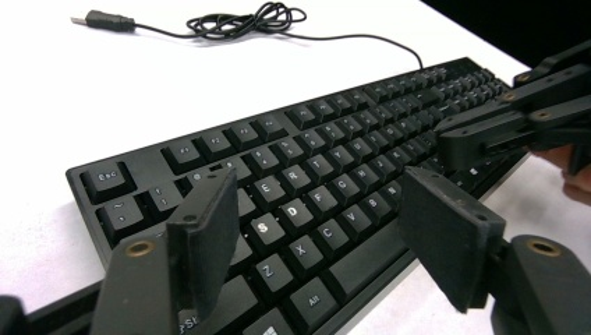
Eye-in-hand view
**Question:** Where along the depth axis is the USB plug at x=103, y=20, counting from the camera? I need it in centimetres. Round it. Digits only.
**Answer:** 24

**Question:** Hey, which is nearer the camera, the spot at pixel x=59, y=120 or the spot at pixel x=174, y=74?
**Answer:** spot at pixel x=59, y=120

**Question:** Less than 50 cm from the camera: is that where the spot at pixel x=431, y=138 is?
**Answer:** yes

